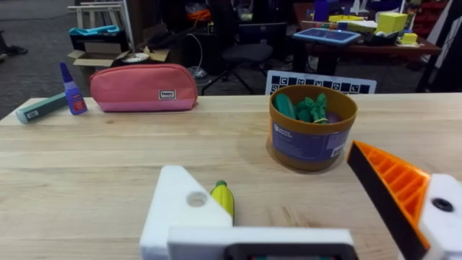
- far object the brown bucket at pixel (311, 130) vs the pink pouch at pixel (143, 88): The pink pouch
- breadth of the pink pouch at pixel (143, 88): 10.9 centimetres
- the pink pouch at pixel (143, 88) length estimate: 24.2 centimetres
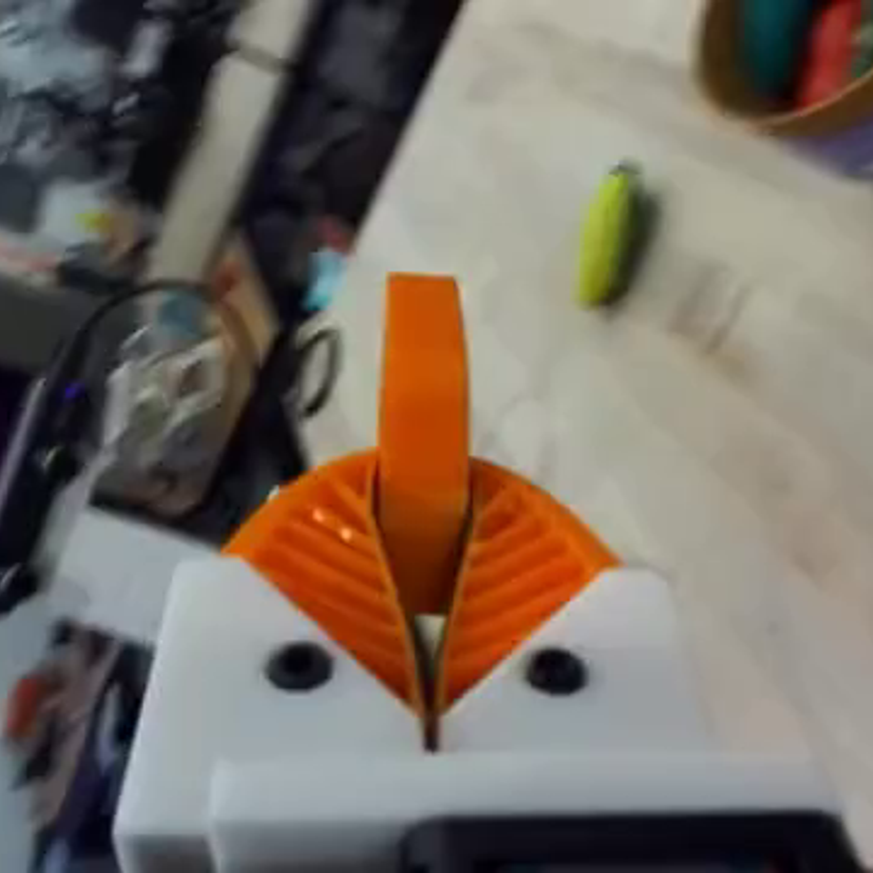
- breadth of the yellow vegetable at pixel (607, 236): 4.4 centimetres
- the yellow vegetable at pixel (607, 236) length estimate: 9.2 centimetres
